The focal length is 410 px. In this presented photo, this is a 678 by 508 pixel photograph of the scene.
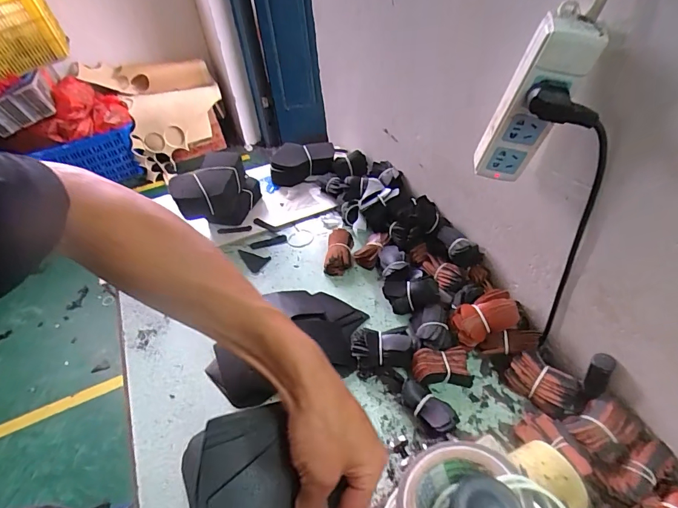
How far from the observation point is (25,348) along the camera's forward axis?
153.4 cm

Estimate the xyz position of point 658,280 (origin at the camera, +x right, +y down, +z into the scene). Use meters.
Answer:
(0.305, 0.026, 0.390)

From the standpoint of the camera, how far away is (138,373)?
575mm

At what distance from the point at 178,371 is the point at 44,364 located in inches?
49.94

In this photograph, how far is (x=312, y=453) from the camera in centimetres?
27.3

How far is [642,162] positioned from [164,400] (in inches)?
23.78

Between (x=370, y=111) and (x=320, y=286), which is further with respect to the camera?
(x=370, y=111)

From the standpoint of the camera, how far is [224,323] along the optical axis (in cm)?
30.3

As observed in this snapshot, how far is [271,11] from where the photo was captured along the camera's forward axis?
1.586m

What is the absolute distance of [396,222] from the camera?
709mm

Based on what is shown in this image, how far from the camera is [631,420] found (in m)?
0.466

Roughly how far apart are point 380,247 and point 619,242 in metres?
0.358

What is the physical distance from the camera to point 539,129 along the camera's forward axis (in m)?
0.416

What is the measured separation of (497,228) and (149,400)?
0.535 metres

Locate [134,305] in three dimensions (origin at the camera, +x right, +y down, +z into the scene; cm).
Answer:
(-33.3, 8.4, 66.3)

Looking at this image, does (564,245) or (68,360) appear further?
(68,360)

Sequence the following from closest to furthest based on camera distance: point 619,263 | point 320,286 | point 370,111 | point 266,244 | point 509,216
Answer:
point 619,263 < point 509,216 < point 320,286 < point 266,244 < point 370,111

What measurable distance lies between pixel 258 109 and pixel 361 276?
1667 millimetres

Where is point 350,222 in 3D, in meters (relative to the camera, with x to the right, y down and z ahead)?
(0.021, -0.059, 0.756)

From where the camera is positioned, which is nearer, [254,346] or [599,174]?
[254,346]

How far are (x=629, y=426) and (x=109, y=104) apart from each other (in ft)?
7.229

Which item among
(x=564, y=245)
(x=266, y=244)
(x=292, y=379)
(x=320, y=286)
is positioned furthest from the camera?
(x=266, y=244)

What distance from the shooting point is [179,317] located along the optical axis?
0.319m
